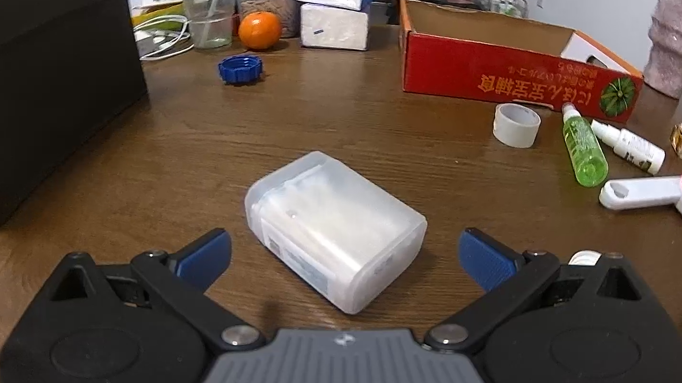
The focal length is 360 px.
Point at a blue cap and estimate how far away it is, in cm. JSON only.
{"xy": [243, 67], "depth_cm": 43.2}
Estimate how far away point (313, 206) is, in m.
0.184
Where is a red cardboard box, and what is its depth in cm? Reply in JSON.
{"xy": [458, 52], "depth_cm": 36.6}
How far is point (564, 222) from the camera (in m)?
0.230
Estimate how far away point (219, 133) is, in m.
0.315
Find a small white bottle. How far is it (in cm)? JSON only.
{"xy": [628, 145], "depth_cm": 29.4}
